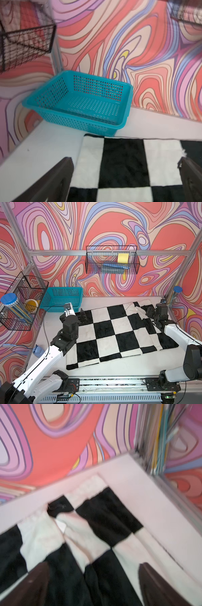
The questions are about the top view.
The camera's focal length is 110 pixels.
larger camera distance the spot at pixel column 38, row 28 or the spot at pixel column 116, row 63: spot at pixel column 116, row 63
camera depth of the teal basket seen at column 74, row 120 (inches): 16.2
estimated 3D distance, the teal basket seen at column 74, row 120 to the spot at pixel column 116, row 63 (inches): 11.5
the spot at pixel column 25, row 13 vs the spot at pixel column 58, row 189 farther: spot at pixel column 25, row 13
